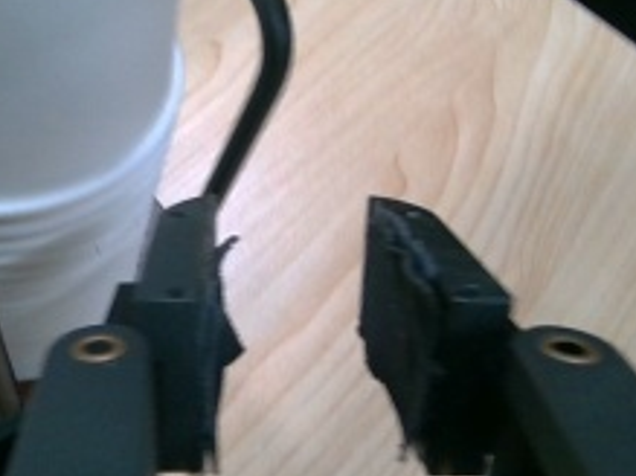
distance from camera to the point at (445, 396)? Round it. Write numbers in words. eight centimetres
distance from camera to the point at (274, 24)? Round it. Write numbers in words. twelve centimetres
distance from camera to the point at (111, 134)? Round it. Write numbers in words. ten centimetres
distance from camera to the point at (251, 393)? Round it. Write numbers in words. twenty-one centimetres
